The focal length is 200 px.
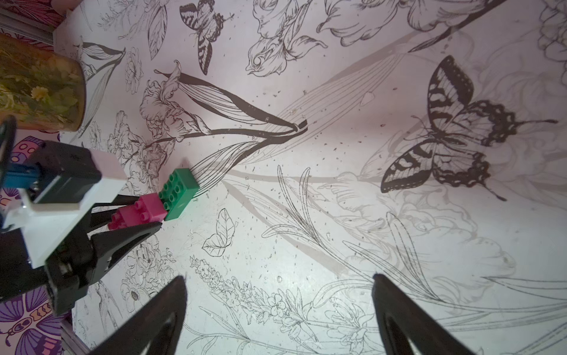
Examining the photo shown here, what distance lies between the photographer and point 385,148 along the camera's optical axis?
150mm

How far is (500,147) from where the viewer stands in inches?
4.71

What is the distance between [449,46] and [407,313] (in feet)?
0.496

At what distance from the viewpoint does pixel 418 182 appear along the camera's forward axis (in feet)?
0.461

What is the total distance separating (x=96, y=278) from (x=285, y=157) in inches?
8.68

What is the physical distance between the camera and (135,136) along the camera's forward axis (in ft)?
1.053

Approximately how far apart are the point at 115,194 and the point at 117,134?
9.81 inches

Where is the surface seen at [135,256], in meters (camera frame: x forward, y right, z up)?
(0.339, -0.243, -0.131)

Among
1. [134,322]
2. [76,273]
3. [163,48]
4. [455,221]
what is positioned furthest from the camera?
[163,48]

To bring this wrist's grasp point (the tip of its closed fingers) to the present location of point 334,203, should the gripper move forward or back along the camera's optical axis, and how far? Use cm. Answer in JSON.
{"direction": "forward", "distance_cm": 7.5}

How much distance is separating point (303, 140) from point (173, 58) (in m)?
0.216

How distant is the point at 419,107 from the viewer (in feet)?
0.454

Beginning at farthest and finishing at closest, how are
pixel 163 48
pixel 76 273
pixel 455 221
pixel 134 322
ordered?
pixel 163 48 → pixel 76 273 → pixel 455 221 → pixel 134 322

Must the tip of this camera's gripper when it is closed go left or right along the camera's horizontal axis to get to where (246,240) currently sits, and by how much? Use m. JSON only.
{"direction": "left", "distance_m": 0.037}

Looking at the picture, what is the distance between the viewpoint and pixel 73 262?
170mm

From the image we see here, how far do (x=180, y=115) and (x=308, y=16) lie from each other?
189 millimetres

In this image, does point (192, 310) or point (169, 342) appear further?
point (192, 310)

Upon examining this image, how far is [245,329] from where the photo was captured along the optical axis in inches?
8.90

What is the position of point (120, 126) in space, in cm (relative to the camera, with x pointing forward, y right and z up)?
(34.5, -27.6, 7.6)

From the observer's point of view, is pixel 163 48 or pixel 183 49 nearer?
pixel 183 49

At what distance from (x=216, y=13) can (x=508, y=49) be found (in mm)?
253

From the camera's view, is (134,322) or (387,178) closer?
(134,322)

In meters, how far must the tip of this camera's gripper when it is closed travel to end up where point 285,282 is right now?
0.114

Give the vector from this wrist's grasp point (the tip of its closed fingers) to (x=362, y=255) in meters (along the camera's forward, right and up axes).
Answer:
(0.066, 0.067, -0.011)

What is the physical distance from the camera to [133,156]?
32.8 centimetres

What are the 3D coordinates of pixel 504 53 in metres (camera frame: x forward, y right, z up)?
(0.117, 0.133, 0.066)

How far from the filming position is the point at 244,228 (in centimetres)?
22.0
